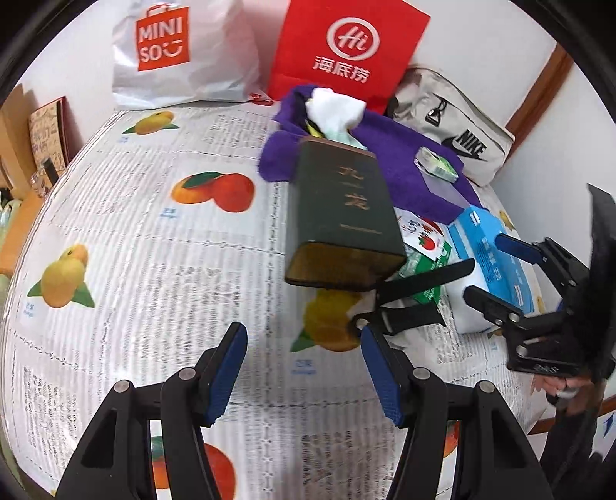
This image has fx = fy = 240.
For this image, determine the depth of the spot at (x=381, y=213). (in cm) A rough figure will do. Answer: 16 centimetres
how far away is the spot at (x=392, y=238) from the camera in this shot
(in cm) A rough figure will do. Answer: 15 centimetres
Length of the straight line joining the spot at (x=381, y=213) and the spot at (x=198, y=112)? (in cm) A rough figure will do. Answer: 31 centimetres
From where this photo was taken, how far away is the spot at (x=313, y=139)? (in cm) A rough figure will do. Answer: 19 centimetres
